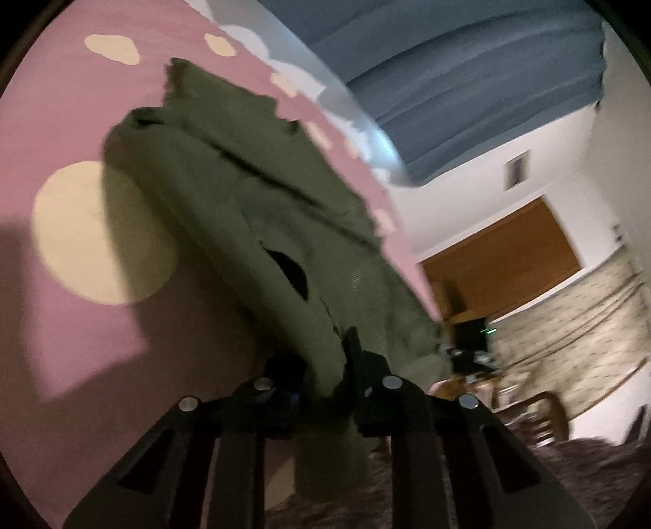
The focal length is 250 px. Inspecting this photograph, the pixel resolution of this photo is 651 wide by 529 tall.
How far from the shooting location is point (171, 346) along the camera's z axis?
11.6 cm

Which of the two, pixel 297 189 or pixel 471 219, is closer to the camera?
pixel 297 189

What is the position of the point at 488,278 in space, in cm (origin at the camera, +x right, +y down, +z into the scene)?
(152.8, 3.0, 201.3)

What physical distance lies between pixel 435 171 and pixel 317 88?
2.643 ft

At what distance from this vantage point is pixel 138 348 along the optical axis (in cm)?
9.9

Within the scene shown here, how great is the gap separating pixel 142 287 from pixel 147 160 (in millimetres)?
75

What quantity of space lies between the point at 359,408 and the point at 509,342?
8.249 feet

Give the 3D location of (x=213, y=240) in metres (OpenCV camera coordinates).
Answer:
(-0.054, -0.016, 0.109)

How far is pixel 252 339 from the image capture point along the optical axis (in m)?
0.166

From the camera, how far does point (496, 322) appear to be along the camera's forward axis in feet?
6.446

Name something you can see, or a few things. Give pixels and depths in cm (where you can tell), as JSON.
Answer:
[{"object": "brown door", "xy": [509, 261], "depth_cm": 191.9}, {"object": "small olive-green jacket", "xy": [252, 212], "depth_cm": 21.8}, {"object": "patterned sofa", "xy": [577, 325]}, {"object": "wooden chair", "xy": [540, 414]}]

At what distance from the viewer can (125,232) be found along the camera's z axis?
11.3 centimetres

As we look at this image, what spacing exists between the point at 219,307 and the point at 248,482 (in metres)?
0.131

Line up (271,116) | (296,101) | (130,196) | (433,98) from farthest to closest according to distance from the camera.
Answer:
(433,98), (296,101), (271,116), (130,196)

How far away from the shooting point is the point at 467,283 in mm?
2122

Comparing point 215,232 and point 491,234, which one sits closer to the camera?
point 215,232

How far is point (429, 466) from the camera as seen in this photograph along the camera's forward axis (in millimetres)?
42

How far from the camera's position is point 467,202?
1.773 meters
